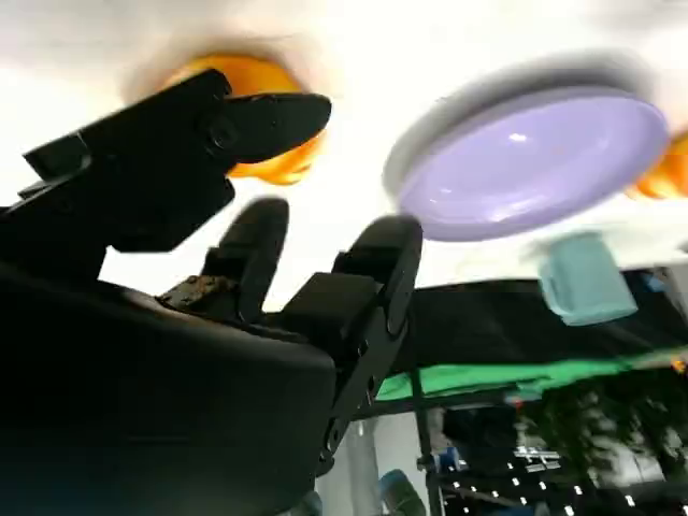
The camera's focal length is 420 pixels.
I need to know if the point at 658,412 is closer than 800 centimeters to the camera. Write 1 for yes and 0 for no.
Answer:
1
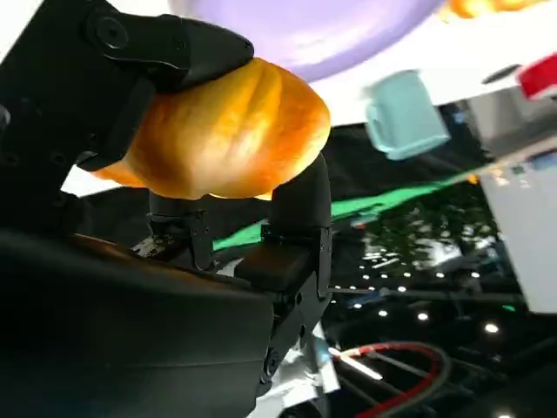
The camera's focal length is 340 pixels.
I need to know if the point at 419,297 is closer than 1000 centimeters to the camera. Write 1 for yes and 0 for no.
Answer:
1
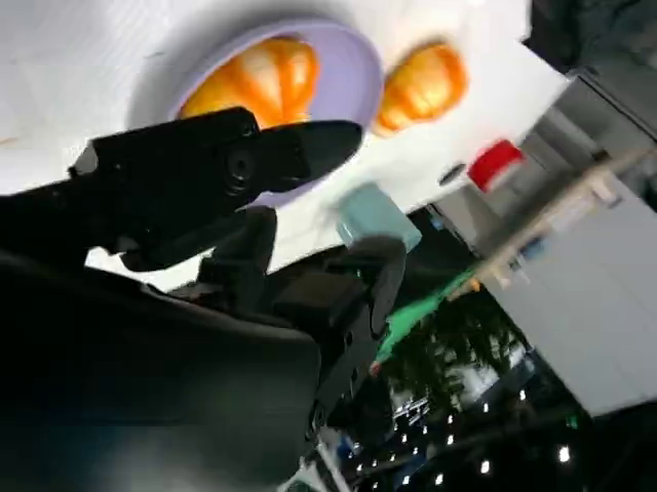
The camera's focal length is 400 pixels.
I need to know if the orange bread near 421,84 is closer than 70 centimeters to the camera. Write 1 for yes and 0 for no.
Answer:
1
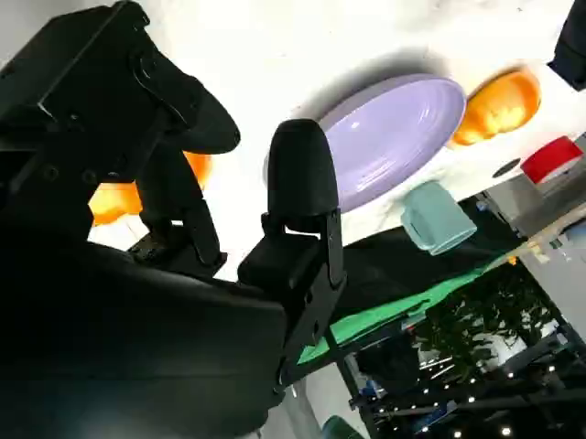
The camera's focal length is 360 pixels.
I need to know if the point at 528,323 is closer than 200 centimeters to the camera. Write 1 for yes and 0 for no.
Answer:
0
